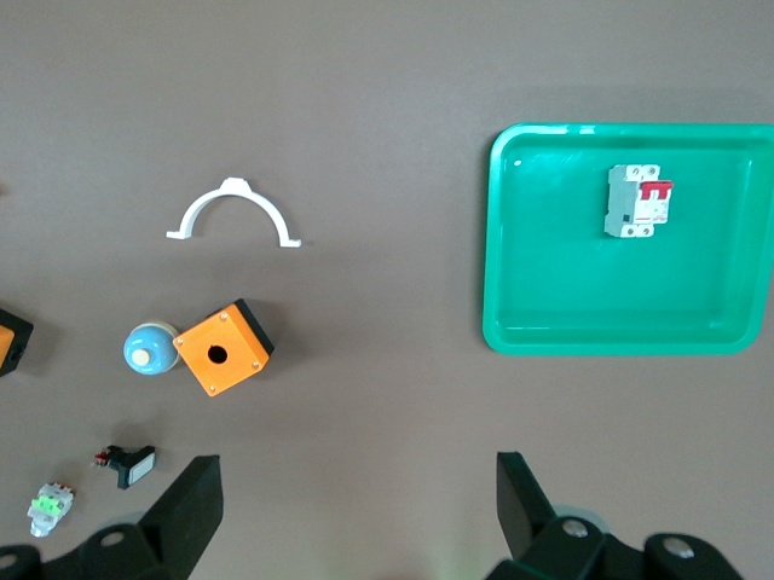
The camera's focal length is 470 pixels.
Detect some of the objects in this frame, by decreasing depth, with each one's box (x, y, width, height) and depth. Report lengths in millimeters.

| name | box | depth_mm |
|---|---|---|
| black limit switch | [93, 446, 63, 43] | 570 |
| green plastic tray | [483, 123, 291, 232] | 565 |
| black limit switch | [0, 309, 34, 68] | 544 |
| blue round push button | [123, 323, 56, 53] | 539 |
| white plastic arch | [167, 178, 134, 70] | 523 |
| orange black box | [173, 300, 100, 96] | 513 |
| white circuit breaker | [605, 164, 69, 74] | 477 |

